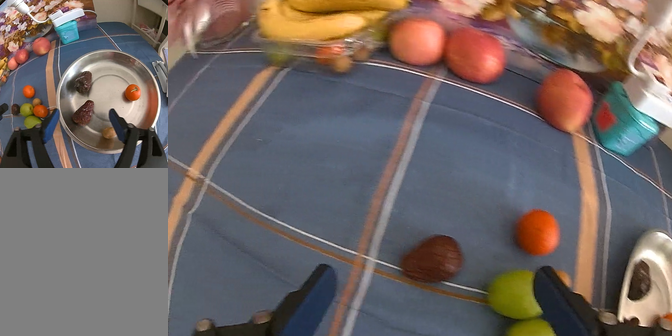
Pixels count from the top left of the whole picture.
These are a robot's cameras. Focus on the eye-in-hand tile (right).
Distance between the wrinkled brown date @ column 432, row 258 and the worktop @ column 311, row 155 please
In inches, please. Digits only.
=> 5.7
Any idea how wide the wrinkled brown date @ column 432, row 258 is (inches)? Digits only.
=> 1.7
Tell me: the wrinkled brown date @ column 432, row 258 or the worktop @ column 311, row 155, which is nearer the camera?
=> wrinkled brown date
